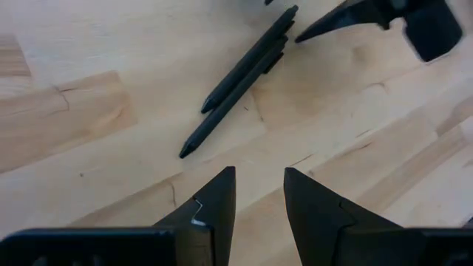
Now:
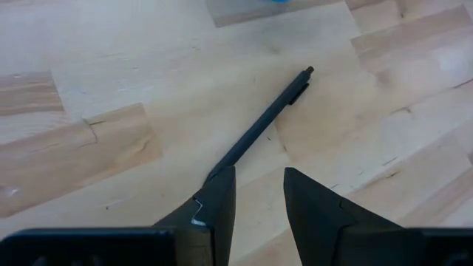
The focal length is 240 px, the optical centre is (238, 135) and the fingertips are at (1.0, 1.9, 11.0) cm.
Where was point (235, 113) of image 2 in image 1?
[210, 83]
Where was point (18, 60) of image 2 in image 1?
out of view
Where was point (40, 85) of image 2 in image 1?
[5, 48]
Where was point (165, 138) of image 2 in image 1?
[139, 106]
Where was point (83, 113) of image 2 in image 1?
[52, 79]
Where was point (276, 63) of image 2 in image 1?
[251, 36]
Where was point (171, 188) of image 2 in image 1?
[147, 155]
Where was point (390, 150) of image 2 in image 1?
[364, 122]
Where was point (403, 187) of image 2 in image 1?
[375, 157]
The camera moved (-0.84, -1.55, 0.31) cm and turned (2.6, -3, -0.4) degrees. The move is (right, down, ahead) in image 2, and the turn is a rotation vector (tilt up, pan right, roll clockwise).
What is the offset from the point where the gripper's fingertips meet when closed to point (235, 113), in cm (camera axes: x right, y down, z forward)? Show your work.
Same point in image 1: (210, 83)
Lens distortion: small
Without the rotation = (210, 83) rotated by (-2.6, 3, 0.4) degrees = (223, 94)
Shift in y = 94 - 113 = -19 px
Pixels from centre = 94 - 135 = -41 px
Depth = (focal length * move down - pixels from centre * move ahead) / shift = (240 * (-1.55) - (-41) * 0.31) / (-19) = (-372 - (-12.71)) / (-19) = -359.29 / (-19) = 18.9 cm
Right of the camera = (x - centre x) * depth / focal length = (235 - 238) * 18.9 / 240 = -0.2 cm
Down from the camera = (y - centre y) * depth / focal length = (113 - 135) * 18.9 / 240 = -1.7 cm
From the fingertips = (right, down, depth) - fingertips = (-0.2, -1.7, 18.9) - (1.0, 1.9, 11.0) = (-1.2, -3.6, 7.9) cm
Is that point where the fingertips would close? no
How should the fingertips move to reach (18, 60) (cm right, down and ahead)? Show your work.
Same point in image 1: out of view, so can't triangulate
Depth ≈ 16.0 cm
Right of the camera ≈ -14.9 cm
Down from the camera ≈ -5.1 cm
From the fingertips = (right, down, depth) - fingertips = (-14.9, -5.1, 16.0) - (1.0, 1.9, 11.0) = (-15.9, -7.0, 5.0) cm
Is that point where the fingertips would close? no
